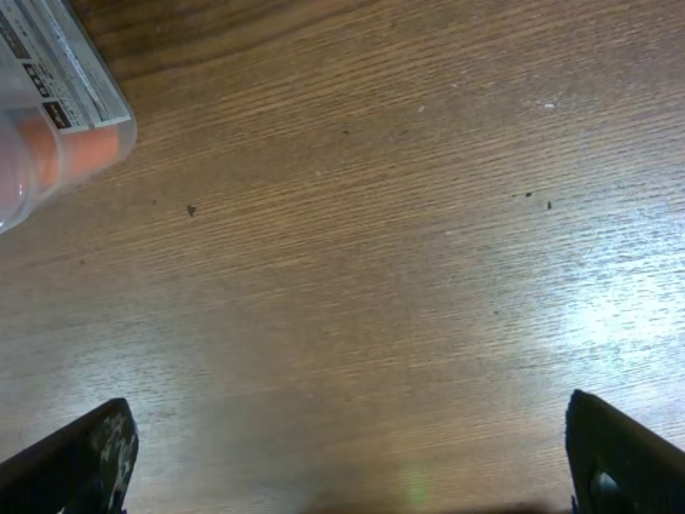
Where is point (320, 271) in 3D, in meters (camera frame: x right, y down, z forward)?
(-0.012, 0.008, 0.243)

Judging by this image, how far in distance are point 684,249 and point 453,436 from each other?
0.518 ft

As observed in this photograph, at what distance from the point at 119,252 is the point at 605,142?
0.25 metres

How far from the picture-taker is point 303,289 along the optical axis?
9.76 inches

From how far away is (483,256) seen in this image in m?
0.23

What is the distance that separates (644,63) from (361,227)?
14.1 cm

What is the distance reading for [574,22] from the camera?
192 mm

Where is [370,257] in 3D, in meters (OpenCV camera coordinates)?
(0.014, 0.000, 0.238)

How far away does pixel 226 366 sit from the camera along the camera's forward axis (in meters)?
0.27

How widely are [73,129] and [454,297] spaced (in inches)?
7.39

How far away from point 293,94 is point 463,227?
0.10 meters

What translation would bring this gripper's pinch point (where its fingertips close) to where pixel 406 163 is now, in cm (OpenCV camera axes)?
(3.2, -7.9, 12.4)

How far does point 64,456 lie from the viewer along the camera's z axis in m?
0.07

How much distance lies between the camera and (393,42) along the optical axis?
0.20 meters

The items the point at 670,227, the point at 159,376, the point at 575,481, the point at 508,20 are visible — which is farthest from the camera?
the point at 159,376

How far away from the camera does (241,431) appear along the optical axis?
289 mm

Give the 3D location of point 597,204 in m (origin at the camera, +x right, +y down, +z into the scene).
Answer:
(0.120, -0.025, 0.220)

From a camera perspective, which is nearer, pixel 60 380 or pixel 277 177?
pixel 277 177

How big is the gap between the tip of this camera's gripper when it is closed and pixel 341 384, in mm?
179

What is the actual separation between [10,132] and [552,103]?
20.7 cm

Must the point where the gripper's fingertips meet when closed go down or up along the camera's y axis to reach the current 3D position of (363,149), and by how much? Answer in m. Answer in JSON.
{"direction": "up", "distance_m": 0.085}

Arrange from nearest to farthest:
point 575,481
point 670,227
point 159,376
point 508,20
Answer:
point 575,481 → point 508,20 → point 670,227 → point 159,376

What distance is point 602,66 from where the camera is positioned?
198mm

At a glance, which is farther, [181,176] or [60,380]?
[60,380]

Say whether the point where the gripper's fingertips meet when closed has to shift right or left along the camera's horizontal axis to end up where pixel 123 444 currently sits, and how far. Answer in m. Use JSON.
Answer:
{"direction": "left", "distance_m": 0.036}

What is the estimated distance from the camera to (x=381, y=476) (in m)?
0.29

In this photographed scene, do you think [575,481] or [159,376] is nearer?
[575,481]
